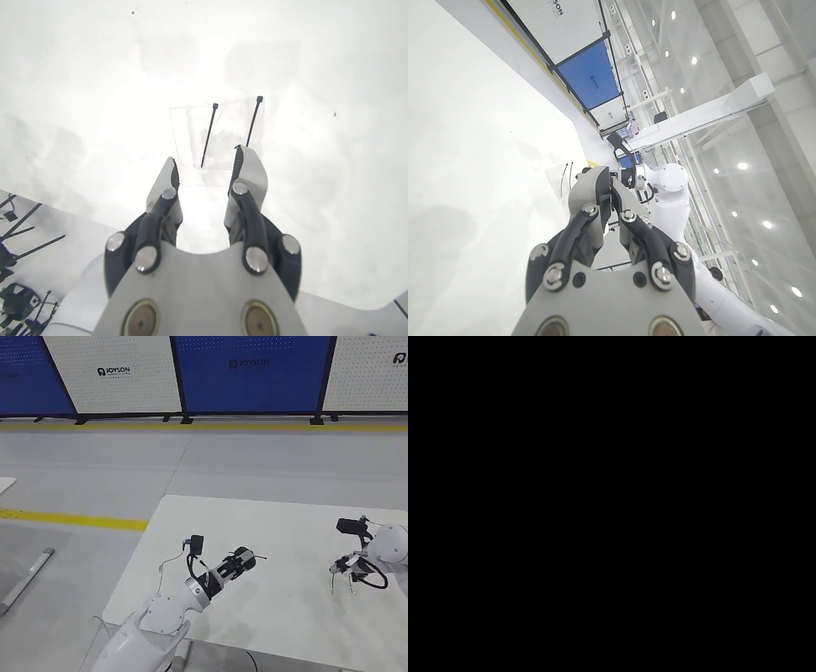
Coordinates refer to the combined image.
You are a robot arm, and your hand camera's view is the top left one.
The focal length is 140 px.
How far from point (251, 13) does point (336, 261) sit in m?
0.345

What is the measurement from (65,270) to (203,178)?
11.939 feet

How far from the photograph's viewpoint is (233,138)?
0.610 ft

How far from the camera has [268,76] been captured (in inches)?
5.99

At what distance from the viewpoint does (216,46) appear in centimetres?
15.1

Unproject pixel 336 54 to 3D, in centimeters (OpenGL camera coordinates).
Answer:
(11.6, 9.8, -13.4)

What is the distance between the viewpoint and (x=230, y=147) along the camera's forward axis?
0.629 ft

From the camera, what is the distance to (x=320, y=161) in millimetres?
172

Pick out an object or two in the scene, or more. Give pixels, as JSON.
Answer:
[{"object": "clear plastic sheet", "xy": [179, 127]}]

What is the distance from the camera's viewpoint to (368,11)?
119 millimetres

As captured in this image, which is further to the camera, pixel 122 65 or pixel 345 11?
pixel 122 65

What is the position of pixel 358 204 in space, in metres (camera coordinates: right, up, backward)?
(0.185, -0.060, -0.182)

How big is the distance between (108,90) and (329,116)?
0.916ft

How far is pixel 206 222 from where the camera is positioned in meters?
0.248

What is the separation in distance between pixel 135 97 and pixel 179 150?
0.093m

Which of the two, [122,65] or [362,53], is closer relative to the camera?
[362,53]

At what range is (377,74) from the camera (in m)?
0.134

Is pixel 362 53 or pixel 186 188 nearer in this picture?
pixel 362 53
